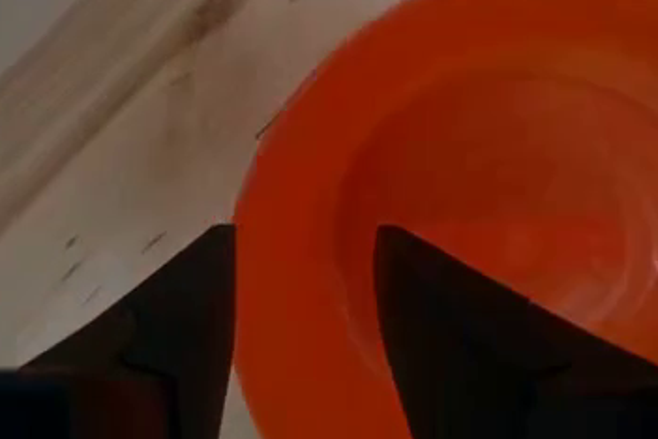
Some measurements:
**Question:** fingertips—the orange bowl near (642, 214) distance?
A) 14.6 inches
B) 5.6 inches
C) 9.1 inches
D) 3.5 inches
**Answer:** D) 3.5 inches

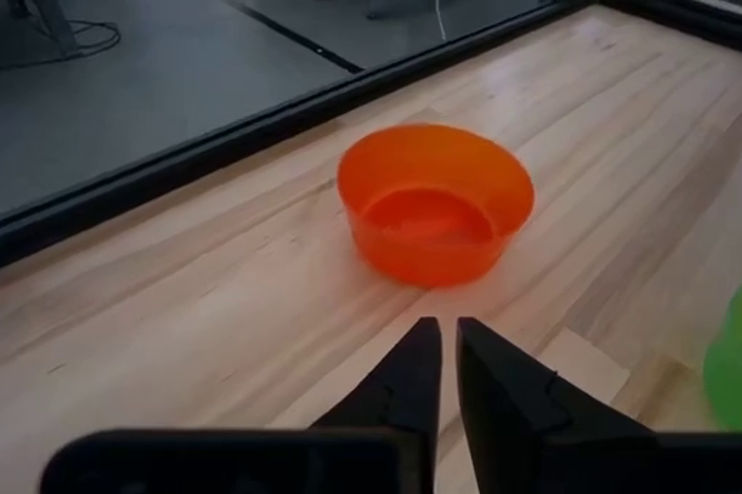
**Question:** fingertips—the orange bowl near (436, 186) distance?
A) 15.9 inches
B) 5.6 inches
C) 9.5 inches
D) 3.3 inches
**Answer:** C) 9.5 inches

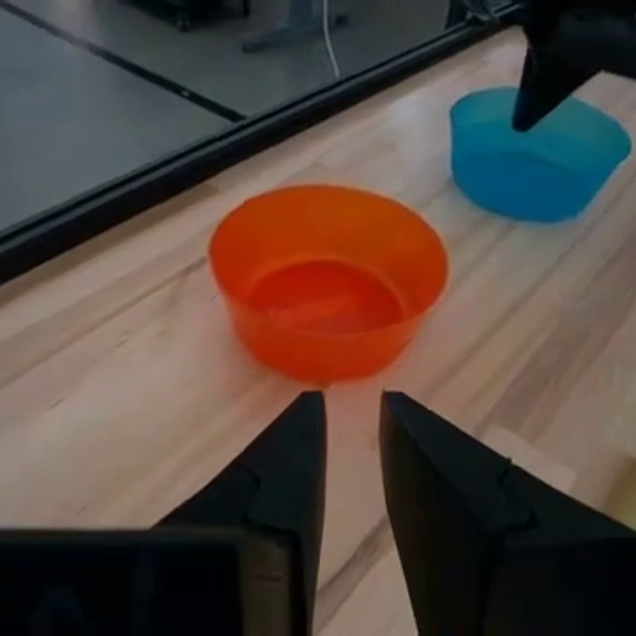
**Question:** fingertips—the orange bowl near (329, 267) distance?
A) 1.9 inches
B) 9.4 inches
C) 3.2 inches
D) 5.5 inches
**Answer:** B) 9.4 inches

